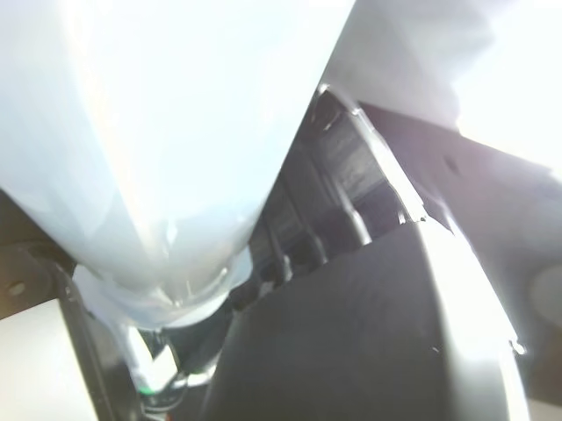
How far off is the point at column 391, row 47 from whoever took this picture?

381 millimeters

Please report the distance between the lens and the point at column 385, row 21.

363 millimeters

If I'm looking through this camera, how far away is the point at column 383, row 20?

363 millimeters

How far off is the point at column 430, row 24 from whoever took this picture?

338 millimeters

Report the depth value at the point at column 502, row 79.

339 millimeters

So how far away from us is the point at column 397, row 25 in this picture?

358 millimeters

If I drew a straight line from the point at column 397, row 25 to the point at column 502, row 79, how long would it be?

145 millimeters

